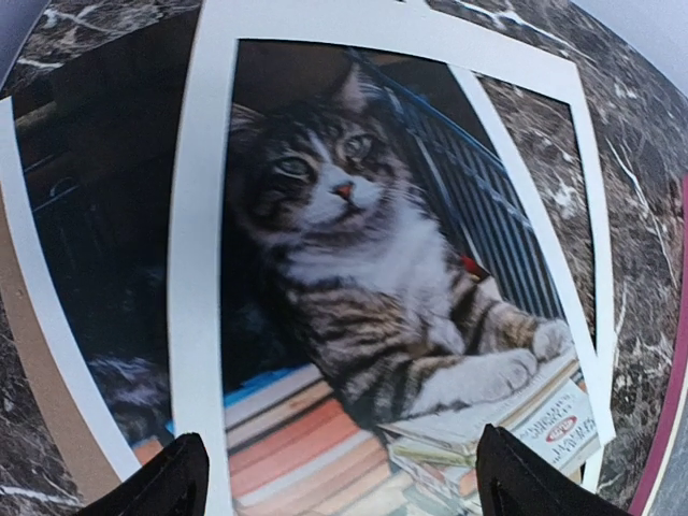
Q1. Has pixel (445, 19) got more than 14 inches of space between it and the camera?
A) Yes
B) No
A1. B)

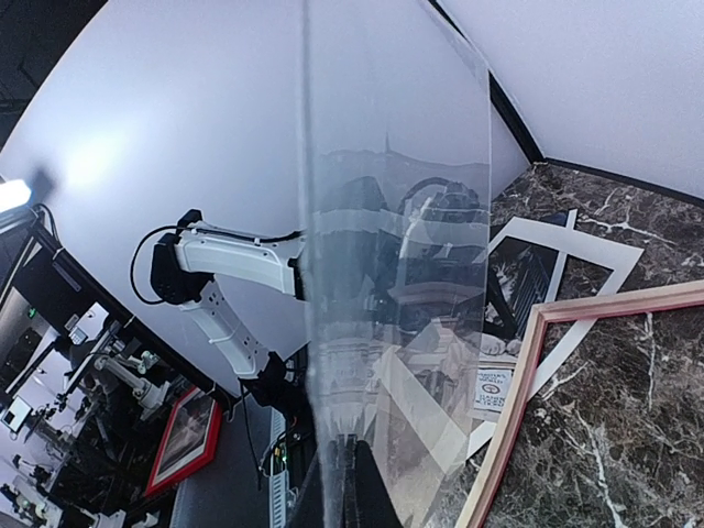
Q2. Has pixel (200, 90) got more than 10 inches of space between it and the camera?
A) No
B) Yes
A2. B)

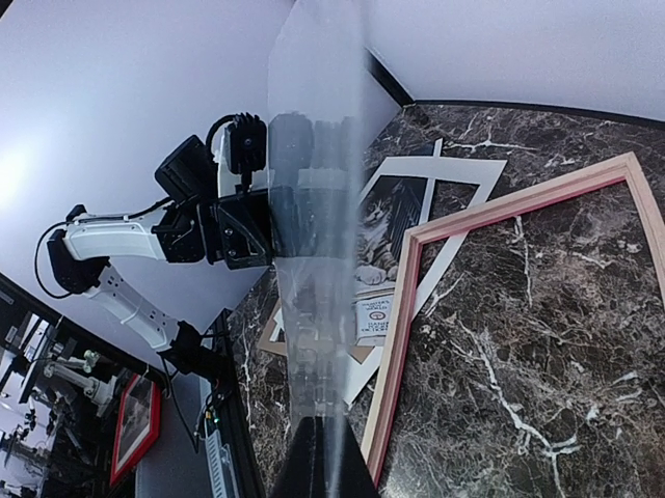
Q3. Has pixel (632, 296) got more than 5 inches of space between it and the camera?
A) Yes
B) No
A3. A)

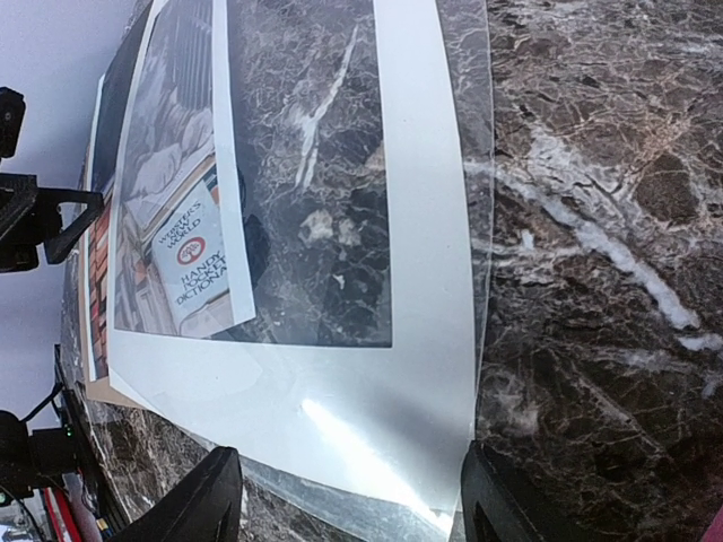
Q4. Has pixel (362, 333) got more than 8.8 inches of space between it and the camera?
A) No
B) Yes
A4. A)

